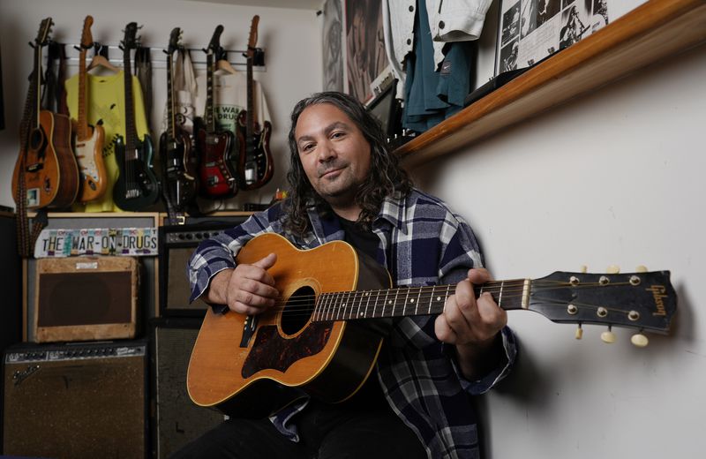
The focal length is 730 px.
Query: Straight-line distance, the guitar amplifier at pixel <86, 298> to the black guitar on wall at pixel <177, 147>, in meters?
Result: 0.807 meters
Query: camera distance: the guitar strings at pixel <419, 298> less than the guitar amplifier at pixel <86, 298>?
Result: yes
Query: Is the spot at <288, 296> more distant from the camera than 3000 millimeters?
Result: no
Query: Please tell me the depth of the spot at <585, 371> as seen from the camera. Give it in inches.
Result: 58.4 inches
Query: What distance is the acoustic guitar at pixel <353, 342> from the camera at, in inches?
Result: 64.6 inches
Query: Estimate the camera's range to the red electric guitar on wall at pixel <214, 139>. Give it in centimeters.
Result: 351.7 centimeters
